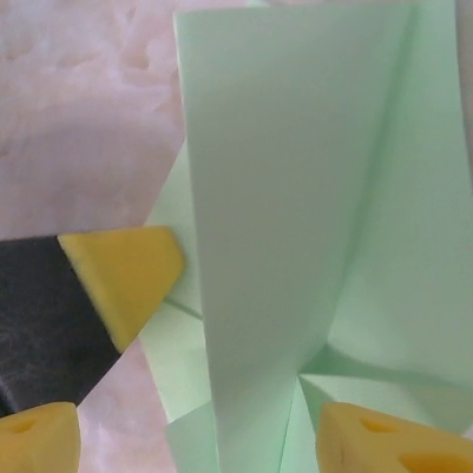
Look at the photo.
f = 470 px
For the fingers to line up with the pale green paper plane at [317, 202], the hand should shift 3.5 centimeters to the right.
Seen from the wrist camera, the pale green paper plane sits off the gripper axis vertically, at 2.7 centimeters up.
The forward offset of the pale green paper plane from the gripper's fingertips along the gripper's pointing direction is 5.7 centimeters.
